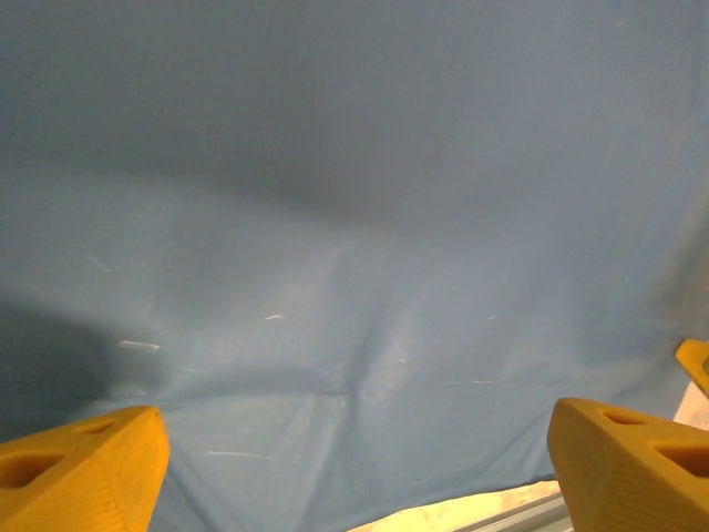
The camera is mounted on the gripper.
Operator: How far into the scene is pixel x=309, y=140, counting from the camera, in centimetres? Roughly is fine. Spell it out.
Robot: eleven centimetres
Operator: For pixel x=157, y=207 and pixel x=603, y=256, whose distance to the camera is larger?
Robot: pixel x=603, y=256
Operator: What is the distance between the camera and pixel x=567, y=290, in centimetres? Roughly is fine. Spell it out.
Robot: twenty centimetres
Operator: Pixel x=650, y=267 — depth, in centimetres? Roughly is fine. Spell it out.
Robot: twenty-four centimetres
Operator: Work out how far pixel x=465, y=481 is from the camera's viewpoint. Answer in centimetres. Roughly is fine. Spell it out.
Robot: twenty-two centimetres
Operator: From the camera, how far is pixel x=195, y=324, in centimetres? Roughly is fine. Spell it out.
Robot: eleven centimetres
